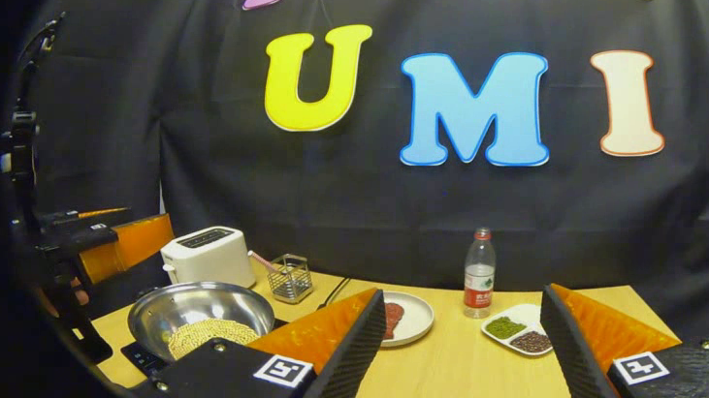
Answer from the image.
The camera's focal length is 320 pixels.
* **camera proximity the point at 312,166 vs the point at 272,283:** The point at 272,283
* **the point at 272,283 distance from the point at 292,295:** 6.5 cm
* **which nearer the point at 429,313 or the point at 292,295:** The point at 429,313
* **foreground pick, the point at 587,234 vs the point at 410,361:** The point at 410,361
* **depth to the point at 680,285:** 42.1 cm
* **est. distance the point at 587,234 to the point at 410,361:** 48.6 cm
